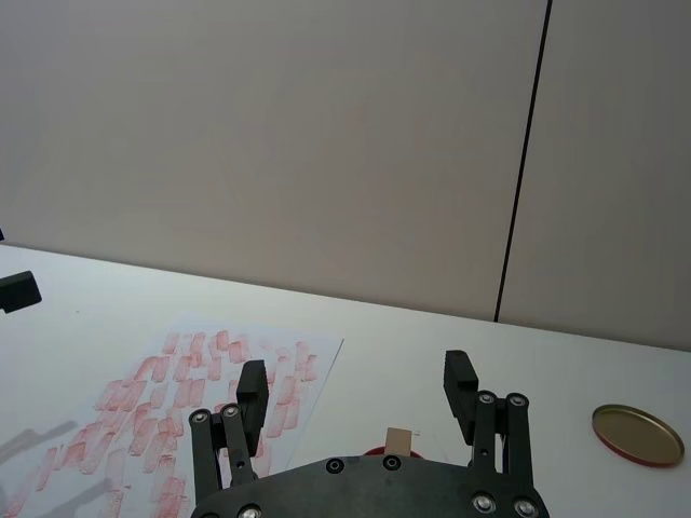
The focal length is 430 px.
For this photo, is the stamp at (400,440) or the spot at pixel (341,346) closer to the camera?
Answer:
The stamp at (400,440)
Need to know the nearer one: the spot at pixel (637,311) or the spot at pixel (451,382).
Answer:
The spot at pixel (451,382)
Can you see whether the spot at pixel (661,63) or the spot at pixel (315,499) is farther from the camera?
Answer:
The spot at pixel (661,63)
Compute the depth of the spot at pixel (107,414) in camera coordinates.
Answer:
0.371 meters
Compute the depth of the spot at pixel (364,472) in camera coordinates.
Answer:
0.105 meters
